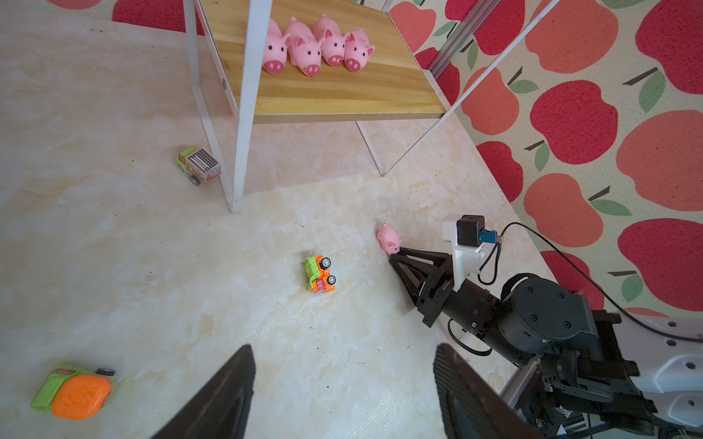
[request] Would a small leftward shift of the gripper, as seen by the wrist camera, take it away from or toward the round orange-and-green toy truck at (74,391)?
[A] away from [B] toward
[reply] [B]
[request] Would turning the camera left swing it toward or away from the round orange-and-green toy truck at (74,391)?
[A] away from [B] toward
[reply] [B]
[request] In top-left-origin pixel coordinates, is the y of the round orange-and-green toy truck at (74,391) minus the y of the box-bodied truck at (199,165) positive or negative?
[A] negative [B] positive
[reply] [B]
